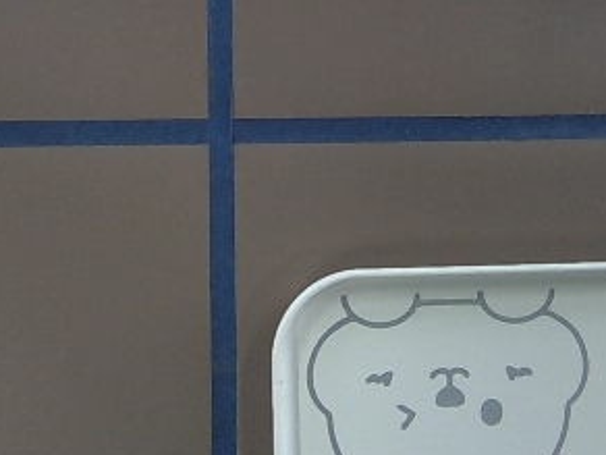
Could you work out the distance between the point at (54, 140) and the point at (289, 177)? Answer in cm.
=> 9.2 centimeters
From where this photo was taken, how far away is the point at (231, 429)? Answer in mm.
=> 383 millimeters
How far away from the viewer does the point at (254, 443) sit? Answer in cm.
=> 38.4 centimeters
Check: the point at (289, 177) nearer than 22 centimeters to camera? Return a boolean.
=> false
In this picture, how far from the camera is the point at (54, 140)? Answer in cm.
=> 36.6 centimeters
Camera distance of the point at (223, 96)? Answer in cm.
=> 37.3 centimeters
